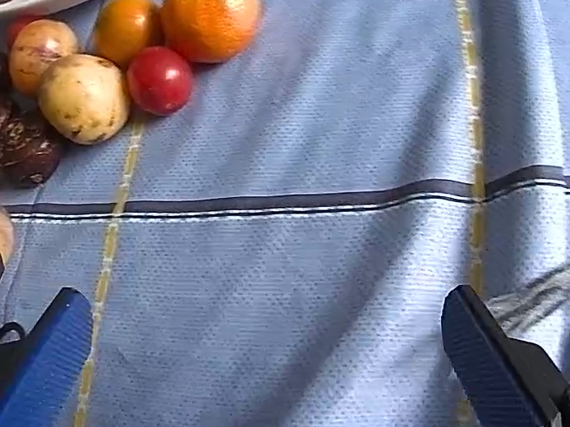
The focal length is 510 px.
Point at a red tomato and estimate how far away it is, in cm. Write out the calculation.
Location: (158, 77)
Edge pixels: (158, 46), (158, 114)
Size in the image = 114 − 46 = 68 px
Actual size ≈ 3.1 cm
Depth = focal length × actual size / size in the image = 510 × 3.1 / 68 = 23.2 cm
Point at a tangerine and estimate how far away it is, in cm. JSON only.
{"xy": [213, 6], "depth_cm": 21.7}
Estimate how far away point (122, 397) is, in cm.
18.2
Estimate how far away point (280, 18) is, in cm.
25.1
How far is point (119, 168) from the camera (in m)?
0.233
